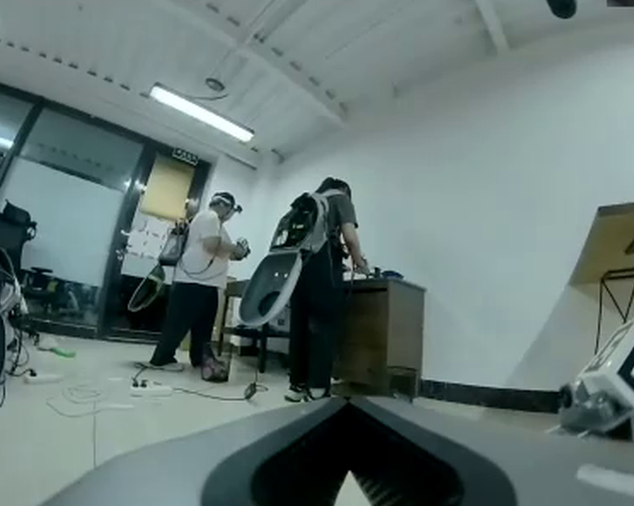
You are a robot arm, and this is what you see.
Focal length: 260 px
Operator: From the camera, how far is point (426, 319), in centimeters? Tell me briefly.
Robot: The z-distance from the camera to point (426, 319) is 159.1 cm.
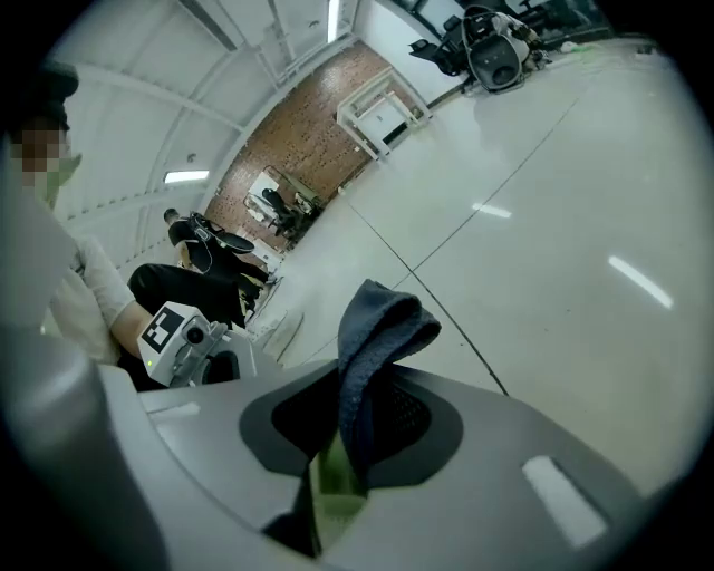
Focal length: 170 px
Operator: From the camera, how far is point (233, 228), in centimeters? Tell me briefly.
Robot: The z-distance from the camera to point (233, 228) is 351.7 cm.
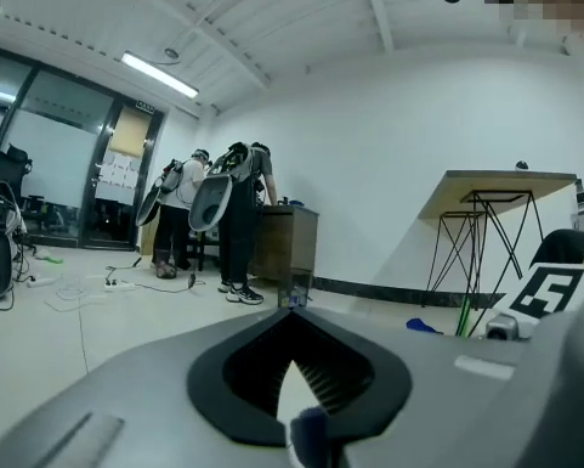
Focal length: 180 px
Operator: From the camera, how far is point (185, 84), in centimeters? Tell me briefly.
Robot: The z-distance from the camera to point (185, 84) is 180.2 cm.
